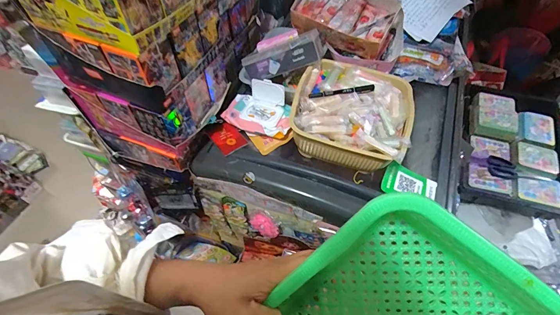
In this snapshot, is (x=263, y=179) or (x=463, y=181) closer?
(x=263, y=179)

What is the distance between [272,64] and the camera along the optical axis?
2.257 feet

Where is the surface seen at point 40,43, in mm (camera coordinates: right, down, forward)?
(-405, -194, 525)

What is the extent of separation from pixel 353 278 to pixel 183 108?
1.440 feet

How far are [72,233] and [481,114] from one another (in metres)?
1.071

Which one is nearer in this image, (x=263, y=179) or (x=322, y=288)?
(x=322, y=288)

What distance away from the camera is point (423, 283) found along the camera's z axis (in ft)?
1.030

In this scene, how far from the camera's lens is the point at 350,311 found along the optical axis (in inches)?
13.25

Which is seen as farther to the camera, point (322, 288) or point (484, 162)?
point (484, 162)

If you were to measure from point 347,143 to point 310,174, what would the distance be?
0.115 meters

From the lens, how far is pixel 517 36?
3.723ft

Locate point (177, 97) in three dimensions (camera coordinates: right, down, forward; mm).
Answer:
(-186, -109, 565)

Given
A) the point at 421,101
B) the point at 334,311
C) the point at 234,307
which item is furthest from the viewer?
the point at 421,101

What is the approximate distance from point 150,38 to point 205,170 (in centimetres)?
30.8

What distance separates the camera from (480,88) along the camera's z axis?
3.627 feet

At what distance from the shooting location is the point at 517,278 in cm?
22.2

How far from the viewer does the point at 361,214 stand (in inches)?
9.54

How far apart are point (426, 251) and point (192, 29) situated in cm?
48.7

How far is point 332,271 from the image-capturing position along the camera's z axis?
336 millimetres

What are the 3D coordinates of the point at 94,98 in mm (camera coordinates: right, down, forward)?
(-348, -111, 581)

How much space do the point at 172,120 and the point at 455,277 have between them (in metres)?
0.502

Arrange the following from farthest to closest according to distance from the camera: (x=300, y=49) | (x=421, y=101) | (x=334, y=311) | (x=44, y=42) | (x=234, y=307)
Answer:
(x=421, y=101) → (x=300, y=49) → (x=44, y=42) → (x=334, y=311) → (x=234, y=307)

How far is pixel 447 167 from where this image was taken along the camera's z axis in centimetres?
71.4
